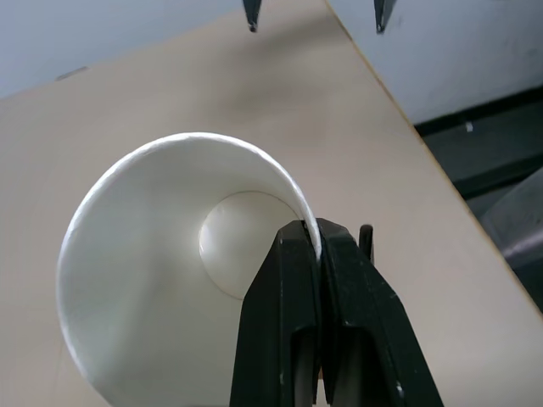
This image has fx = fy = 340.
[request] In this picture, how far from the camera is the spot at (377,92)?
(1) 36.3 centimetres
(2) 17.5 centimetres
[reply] (1)
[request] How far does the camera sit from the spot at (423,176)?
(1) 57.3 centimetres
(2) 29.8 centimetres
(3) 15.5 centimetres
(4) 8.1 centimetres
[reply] (2)
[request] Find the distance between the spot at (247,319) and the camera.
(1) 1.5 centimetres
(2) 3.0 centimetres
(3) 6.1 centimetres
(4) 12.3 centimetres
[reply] (3)
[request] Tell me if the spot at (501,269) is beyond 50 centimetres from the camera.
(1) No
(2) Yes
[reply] (1)
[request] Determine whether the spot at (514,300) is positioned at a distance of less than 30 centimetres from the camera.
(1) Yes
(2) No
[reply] (1)
